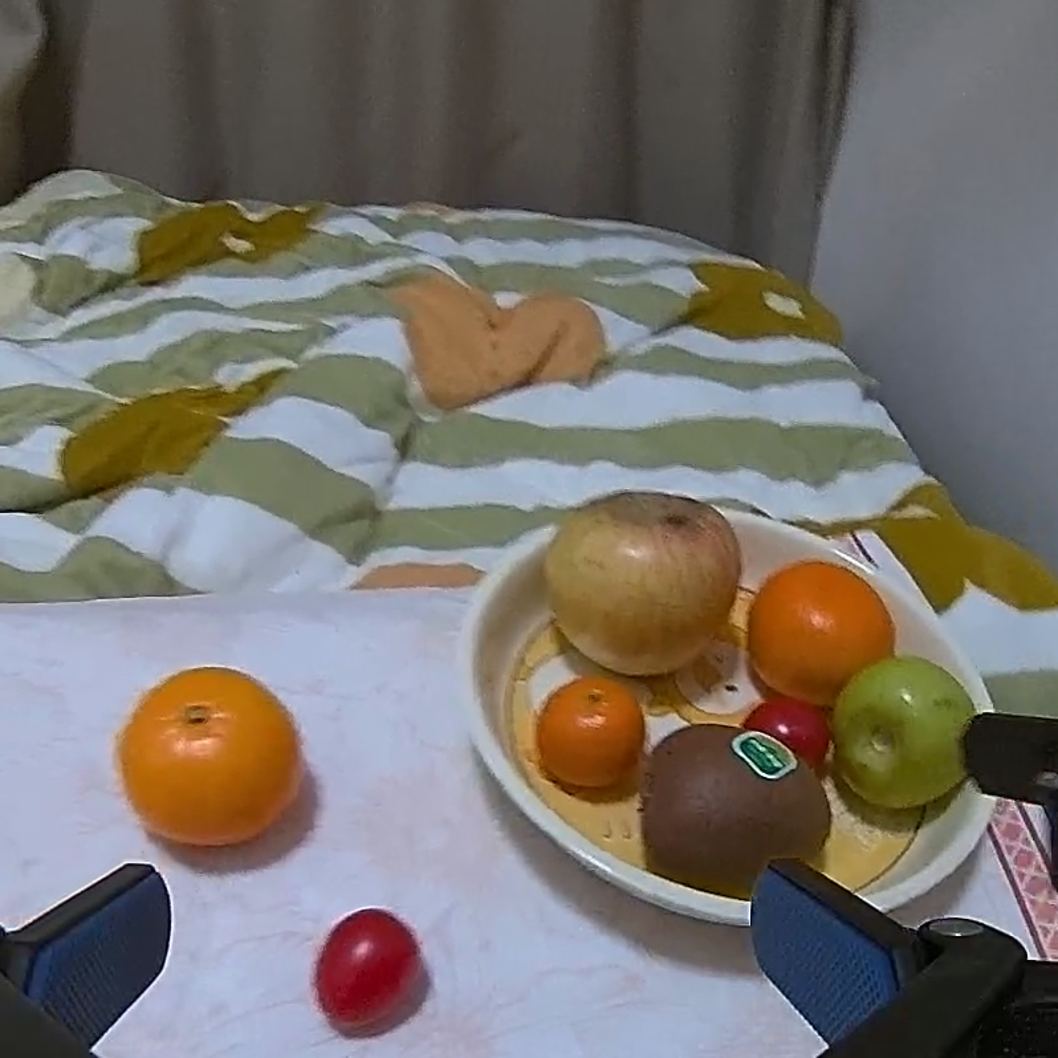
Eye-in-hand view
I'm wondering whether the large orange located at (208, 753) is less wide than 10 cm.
yes
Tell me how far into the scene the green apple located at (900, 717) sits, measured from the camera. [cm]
It's about 30.6 cm away.
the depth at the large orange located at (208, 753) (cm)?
Looks like 28.8 cm.
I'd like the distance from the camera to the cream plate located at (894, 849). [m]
Around 0.317 m.
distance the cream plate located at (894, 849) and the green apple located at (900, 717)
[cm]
Looks like 4.8 cm.
